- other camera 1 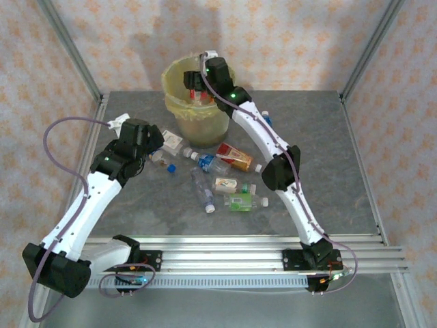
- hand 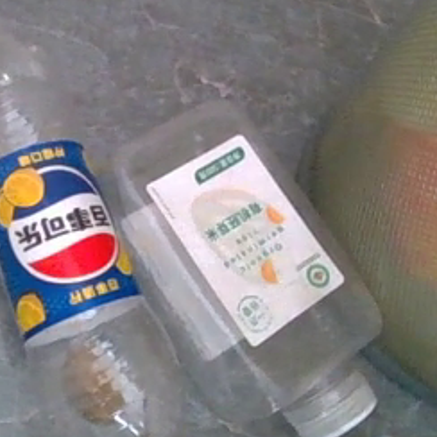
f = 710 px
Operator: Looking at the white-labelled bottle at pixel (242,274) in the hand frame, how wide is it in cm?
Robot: About 9.0 cm, judging by the image.
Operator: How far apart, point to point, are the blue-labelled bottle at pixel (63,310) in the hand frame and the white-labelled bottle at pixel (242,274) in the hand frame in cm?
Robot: They're about 8.5 cm apart.
